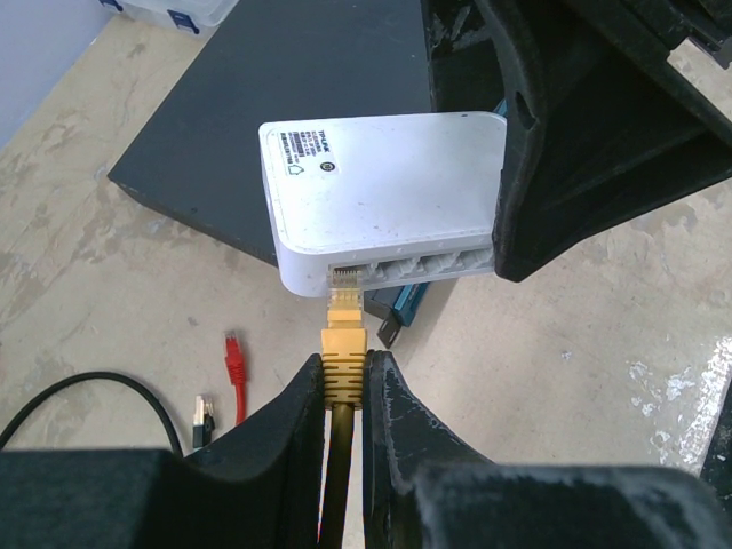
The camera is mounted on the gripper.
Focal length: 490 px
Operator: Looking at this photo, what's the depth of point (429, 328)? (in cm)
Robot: 36.3 cm
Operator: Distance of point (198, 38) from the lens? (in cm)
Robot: 53.8 cm
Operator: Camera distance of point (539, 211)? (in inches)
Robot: 5.6 in
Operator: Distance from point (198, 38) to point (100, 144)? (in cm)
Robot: 15.6 cm
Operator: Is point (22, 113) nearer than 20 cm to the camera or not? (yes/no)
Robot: no
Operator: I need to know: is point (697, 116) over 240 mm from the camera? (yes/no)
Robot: no
